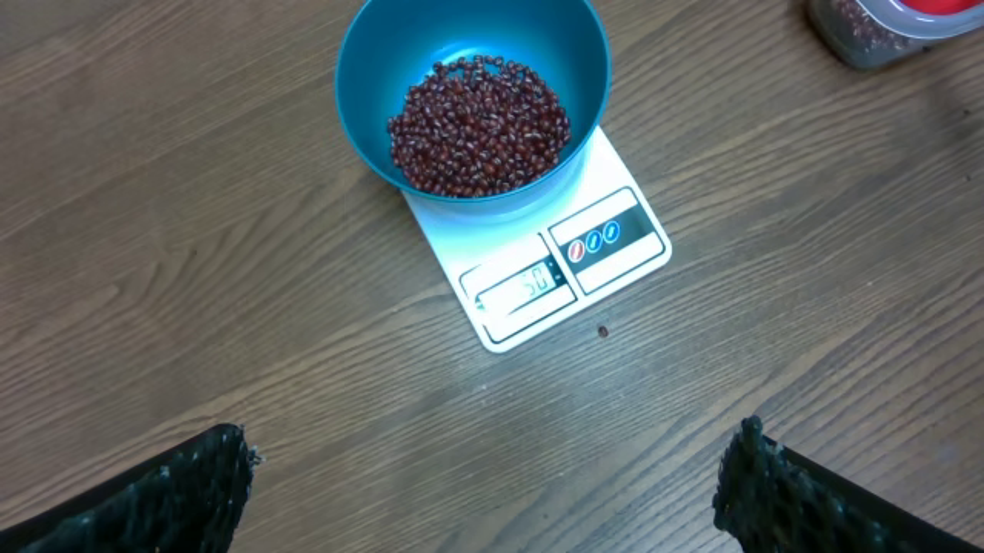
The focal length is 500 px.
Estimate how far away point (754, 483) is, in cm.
8.7
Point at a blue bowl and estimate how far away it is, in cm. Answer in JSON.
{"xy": [408, 33], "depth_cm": 34.9}
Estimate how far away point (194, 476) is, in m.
0.079
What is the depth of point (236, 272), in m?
0.396
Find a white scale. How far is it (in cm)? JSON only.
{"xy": [541, 255], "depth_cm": 35.8}
